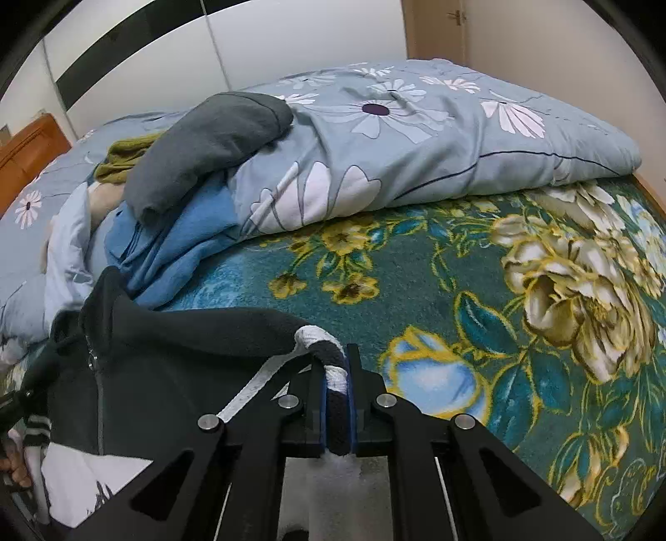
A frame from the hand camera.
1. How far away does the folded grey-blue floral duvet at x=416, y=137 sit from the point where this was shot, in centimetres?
That's 22.5 centimetres.
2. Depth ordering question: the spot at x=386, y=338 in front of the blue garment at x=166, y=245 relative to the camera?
yes
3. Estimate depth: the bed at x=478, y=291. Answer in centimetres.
Looks like 18.0 centimetres.
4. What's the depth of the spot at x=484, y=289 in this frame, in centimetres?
About 18.0 centimetres.
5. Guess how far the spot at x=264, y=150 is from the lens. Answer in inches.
Depth: 10.4 inches.
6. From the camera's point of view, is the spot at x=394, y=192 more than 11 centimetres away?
yes
